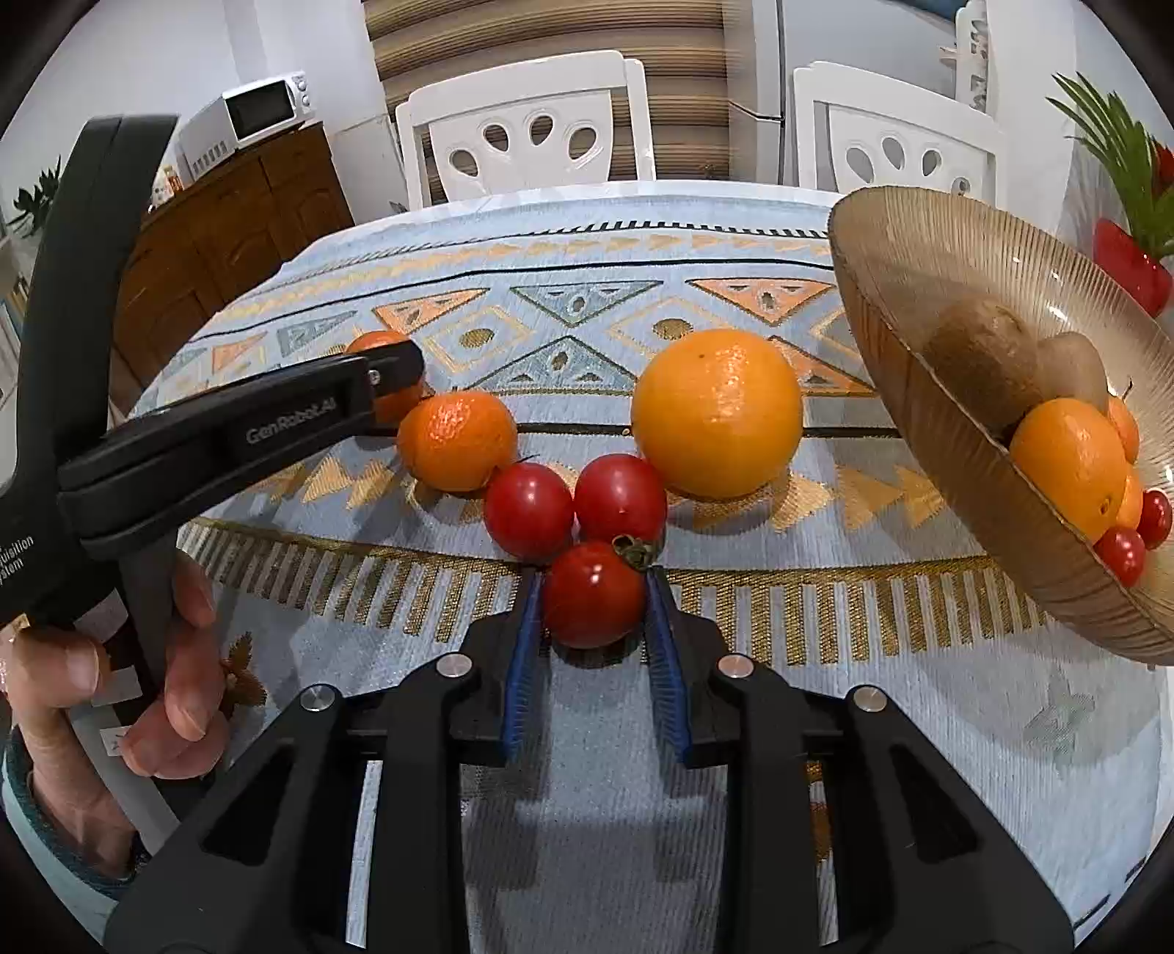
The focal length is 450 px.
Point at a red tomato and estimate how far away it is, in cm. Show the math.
Position in the image: (593, 597)
Edge pixels: (593, 541), (593, 647)
Size in pixels = 647 − 541 = 106 px
Physical size ≈ 2.8 cm
Depth = focal length × physical size ÷ size in pixels = 450 × 2.8 ÷ 106 = 11.9 cm
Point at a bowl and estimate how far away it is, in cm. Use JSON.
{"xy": [910, 253], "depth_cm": 17.6}
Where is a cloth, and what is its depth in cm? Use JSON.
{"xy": [348, 574], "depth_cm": 14.8}
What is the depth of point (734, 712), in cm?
6.8
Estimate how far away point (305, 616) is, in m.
0.138
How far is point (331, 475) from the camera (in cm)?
18.1
